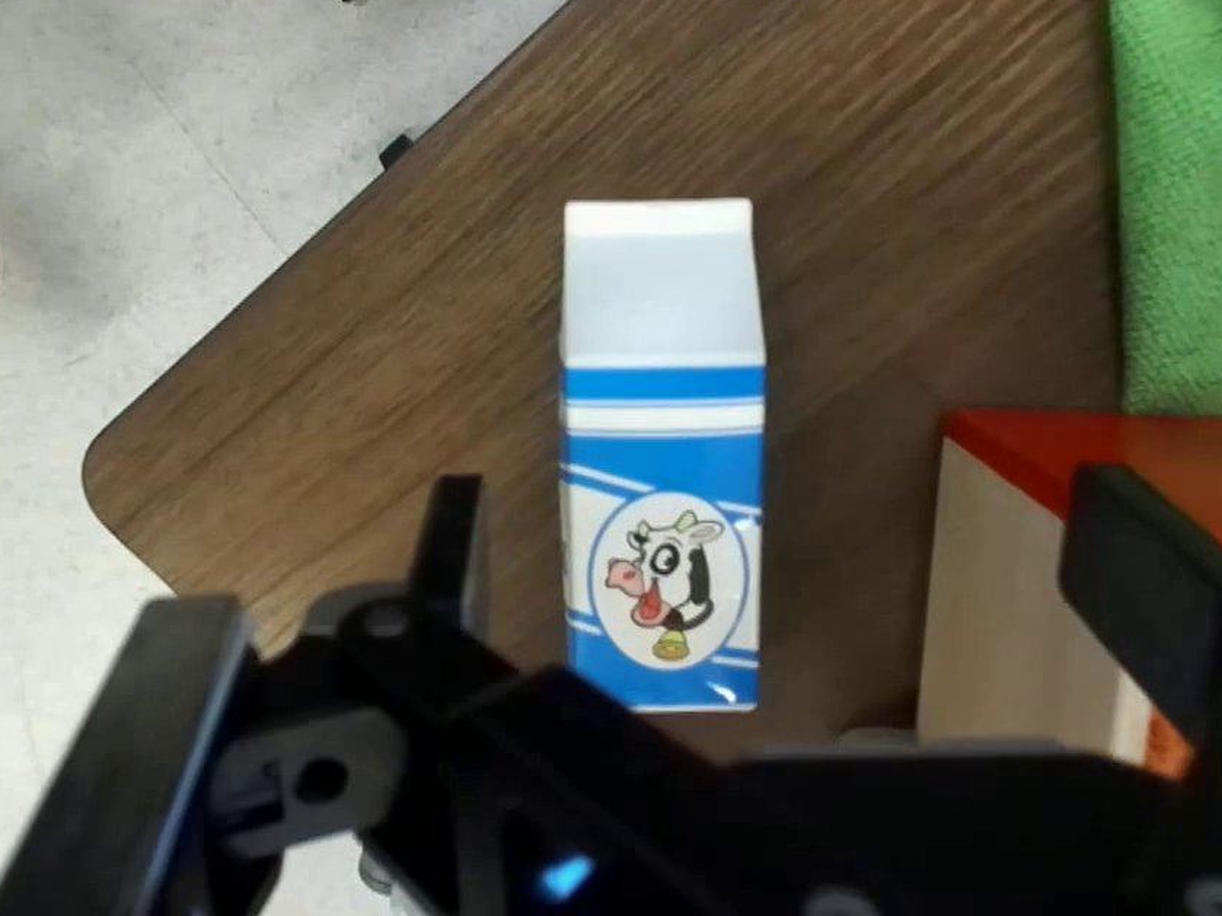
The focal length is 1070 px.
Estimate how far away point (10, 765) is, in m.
1.163
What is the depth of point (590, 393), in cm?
20.2
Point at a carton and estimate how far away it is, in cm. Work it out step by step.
Location: (663, 492)
Edges: (561, 456), (763, 456)
Apparent span = 763 - 561 = 202 px
True span ~ 3.9 cm
Depth = focal length * true span / apparent span = 1070 * 3.9 / 202 = 20.7 cm
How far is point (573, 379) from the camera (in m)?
0.203
